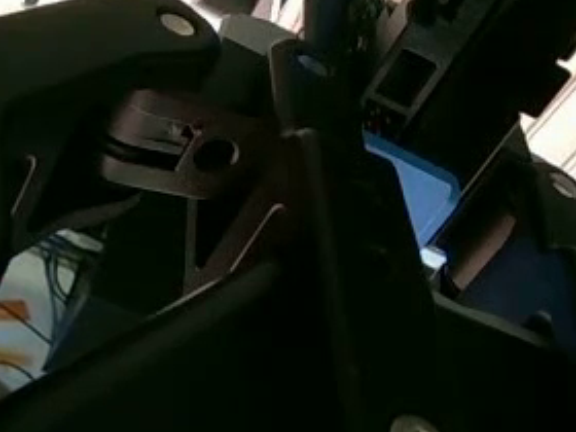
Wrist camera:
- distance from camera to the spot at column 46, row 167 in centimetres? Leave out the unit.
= 9.7
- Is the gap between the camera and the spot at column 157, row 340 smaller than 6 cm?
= no
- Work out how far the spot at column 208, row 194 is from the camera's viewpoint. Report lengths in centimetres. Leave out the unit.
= 11.2
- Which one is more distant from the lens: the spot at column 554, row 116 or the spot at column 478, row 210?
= spot at column 554, row 116
